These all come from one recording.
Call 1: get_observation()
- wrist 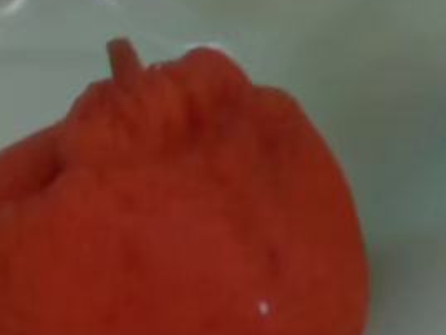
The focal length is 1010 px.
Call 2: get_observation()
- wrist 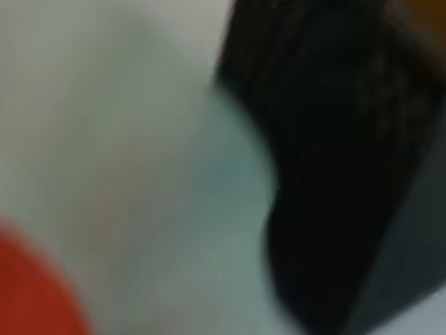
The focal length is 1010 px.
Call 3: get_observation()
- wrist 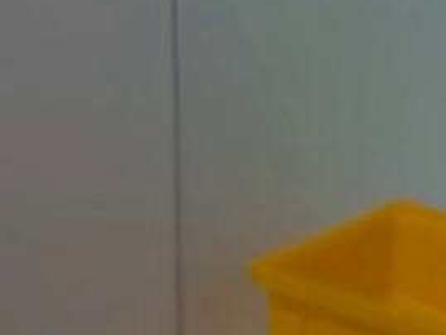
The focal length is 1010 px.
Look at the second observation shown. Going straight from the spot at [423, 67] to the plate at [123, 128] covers ten centimetres.
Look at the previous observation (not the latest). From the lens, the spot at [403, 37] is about twenty-two centimetres away.
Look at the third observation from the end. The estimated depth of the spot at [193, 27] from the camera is twenty-nine centimetres.
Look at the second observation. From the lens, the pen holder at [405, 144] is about twenty-three centimetres away.
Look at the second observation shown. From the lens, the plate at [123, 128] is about twenty-nine centimetres away.
